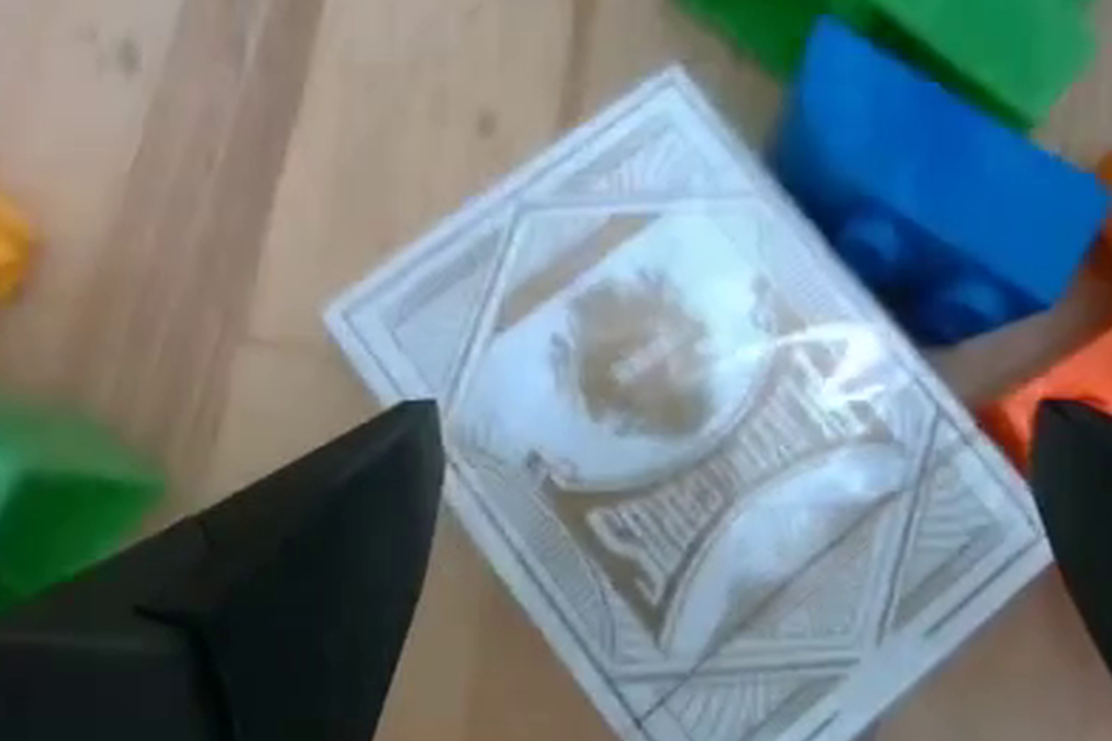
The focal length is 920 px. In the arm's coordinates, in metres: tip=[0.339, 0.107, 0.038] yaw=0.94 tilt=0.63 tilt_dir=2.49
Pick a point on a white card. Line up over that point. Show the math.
White card: pixel (744, 512)
Where the gripper would land: (722, 448)
Error right in the picture ≈ 0.003 m
Error up in the picture ≈ -0.009 m
Picture right, in the arm's axes = (cos(yaw), sin(yaw)) = (cos(0.94), sin(0.94)) = (0.590, 0.808)
Picture up, in the arm's axes = (-sin(yaw), cos(yaw)) = (-0.808, 0.590)
Move = error right × picture right + error up × picture up = 0.003 × (0.590, 0.808) + (-0.009) × (-0.808, 0.590) = (0.009, -0.003) m
Target = tip + move = (0.339, 0.107) + (0.009, -0.003) = (0.348, 0.104) m
Length of the move = √(0.009² + (-0.003)²) = 0.009 m
Lined up before the move (within 0.02 m)? 0.009 < 0.02, so yes
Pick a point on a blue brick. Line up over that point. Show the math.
Blue brick: pixel (960, 217)
Where the gripper would land: (722, 448)
Error right in the picture ≈ 0.032 m
Error up in the picture ≈ 0.029 m
Picture right, in the arm's axes = (cos(yaw), sin(yaw)) = (cos(0.94), sin(0.94)) = (0.590, 0.808)
Picture up, in the arm's axes = (-sin(yaw), cos(yaw)) = (-0.808, 0.590)
Move = error right × picture right + error up × picture up = 0.032 × (0.590, 0.808) + 0.029 × (-0.808, 0.590) = (-0.005, 0.043) m
Target = tip + move = (0.339, 0.107) + (-0.005, 0.043) = (0.334, 0.150) m
Length of the move = √((-0.005)² + 0.043²) = 0.043 m
Lined up before the move (within 0.02 m)? 0.043 ≥ 0.02, so no
